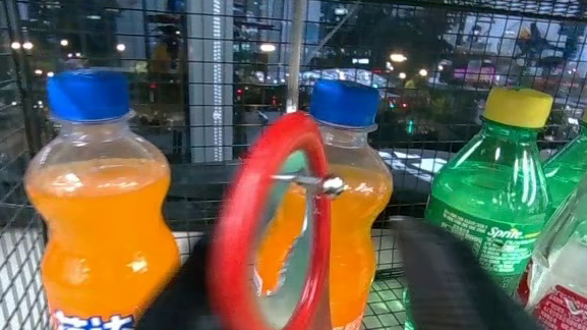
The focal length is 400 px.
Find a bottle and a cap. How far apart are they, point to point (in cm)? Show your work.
Bottle: at (97, 181), depth ≈ 15.0 cm
Cap: at (83, 95), depth ≈ 14.9 cm
Gap in the image plane ≈ 3.3 cm
Depth gap = 15.0 − 14.9 = 0.1 cm
Distance = √(gap in the image plane² + depth gap²) = √(3.3² + 0.1²) = 3.3 cm
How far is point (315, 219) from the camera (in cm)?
11.9
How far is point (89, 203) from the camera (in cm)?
15.2
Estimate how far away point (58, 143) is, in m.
0.158
